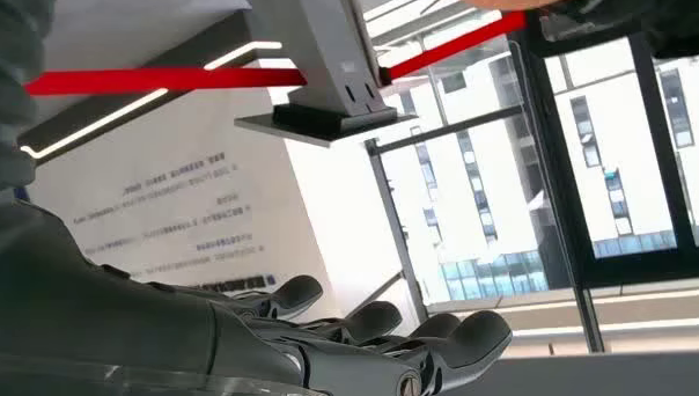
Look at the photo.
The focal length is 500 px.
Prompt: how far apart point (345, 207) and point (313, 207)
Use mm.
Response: roughly 392mm

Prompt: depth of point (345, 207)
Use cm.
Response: 357.1cm, roughly.

